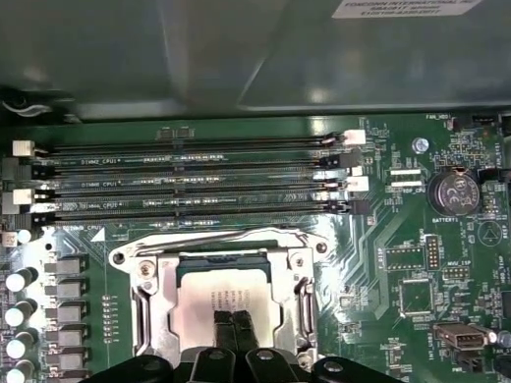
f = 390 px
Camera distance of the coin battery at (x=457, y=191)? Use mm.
181 mm
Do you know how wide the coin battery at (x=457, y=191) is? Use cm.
2.3 cm
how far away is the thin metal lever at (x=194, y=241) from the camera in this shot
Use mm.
176 mm
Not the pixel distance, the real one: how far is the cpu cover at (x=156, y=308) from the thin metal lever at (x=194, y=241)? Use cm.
3.4 cm
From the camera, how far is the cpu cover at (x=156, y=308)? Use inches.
6.8 in
